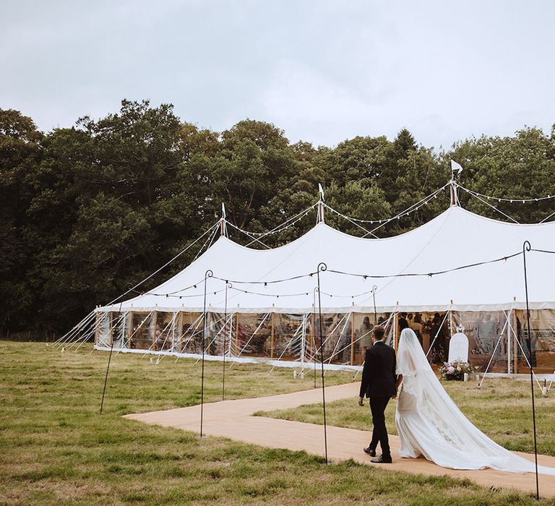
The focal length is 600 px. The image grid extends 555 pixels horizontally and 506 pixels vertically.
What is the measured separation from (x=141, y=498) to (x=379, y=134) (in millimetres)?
33532

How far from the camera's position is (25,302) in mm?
31109

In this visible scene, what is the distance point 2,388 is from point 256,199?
24266mm

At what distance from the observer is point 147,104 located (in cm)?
3284

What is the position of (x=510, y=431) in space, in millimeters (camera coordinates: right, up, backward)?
(2864, -2198, -7410)

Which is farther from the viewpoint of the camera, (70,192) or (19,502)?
(70,192)

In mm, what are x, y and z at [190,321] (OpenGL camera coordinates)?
(-2881, -2260, -19953)

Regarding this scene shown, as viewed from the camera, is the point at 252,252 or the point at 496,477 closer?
the point at 496,477

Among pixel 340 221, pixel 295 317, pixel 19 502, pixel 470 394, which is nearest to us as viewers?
pixel 19 502

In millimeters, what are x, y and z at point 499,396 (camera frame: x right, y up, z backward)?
(3797, -2451, -10305)

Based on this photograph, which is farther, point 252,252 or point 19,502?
point 252,252

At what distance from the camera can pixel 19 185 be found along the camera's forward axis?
107 feet

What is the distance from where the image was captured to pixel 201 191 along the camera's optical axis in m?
32.7

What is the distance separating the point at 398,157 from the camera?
33750 millimetres

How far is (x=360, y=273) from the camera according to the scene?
56.7 ft

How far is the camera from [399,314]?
14727 mm

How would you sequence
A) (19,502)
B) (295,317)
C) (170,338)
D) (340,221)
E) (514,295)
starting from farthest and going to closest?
(340,221), (170,338), (295,317), (514,295), (19,502)

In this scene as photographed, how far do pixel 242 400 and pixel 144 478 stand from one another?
5210mm

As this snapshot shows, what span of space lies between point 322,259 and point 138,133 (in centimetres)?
1686

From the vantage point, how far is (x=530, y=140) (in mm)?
31078

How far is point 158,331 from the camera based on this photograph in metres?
20.7

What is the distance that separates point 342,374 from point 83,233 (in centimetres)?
1894

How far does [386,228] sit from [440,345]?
1568 cm
